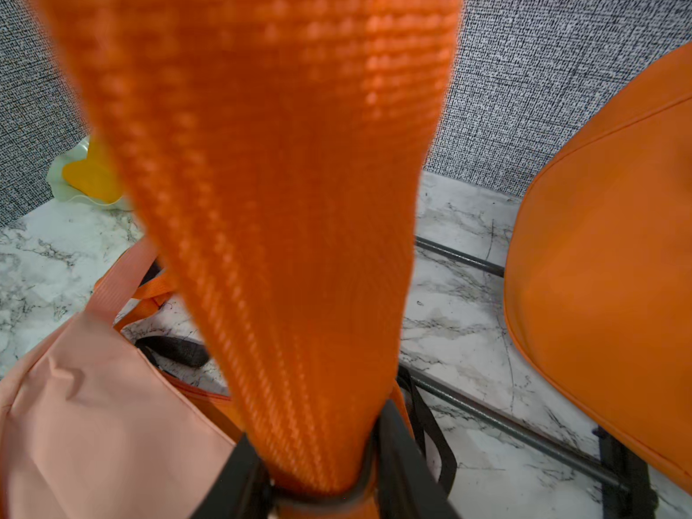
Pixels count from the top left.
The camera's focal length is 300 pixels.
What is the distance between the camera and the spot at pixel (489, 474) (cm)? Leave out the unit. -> 29
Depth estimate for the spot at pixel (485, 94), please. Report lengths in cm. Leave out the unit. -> 51
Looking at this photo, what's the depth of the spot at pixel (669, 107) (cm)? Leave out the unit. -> 20
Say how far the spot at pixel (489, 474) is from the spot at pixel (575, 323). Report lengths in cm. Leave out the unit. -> 15
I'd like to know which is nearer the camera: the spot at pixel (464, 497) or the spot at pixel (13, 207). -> spot at pixel (464, 497)
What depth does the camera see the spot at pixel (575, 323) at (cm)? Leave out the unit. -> 27
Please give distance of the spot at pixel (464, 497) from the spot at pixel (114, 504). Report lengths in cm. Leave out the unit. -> 28
